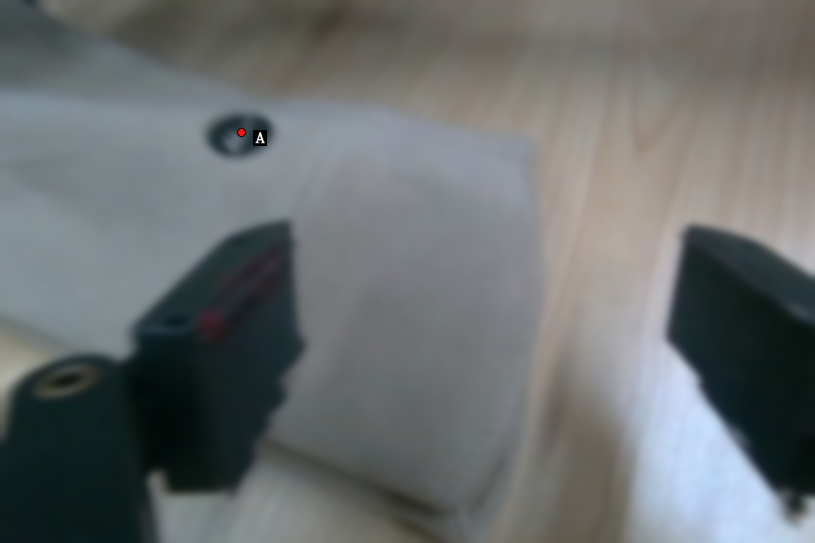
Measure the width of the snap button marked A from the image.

~12 millimetres

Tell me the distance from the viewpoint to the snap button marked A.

~107 millimetres

